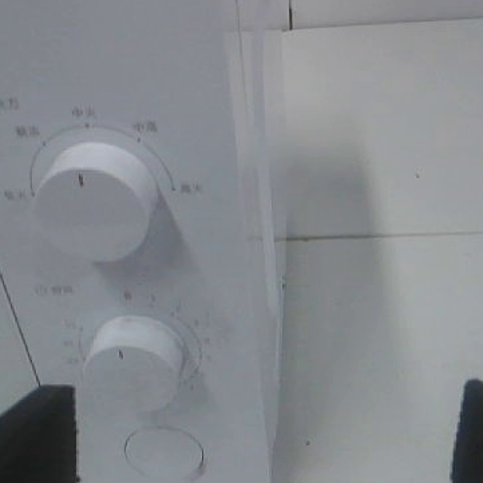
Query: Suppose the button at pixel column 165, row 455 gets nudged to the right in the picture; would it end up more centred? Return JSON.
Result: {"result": "yes"}
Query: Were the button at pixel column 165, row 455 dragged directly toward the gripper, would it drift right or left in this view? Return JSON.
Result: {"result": "right"}
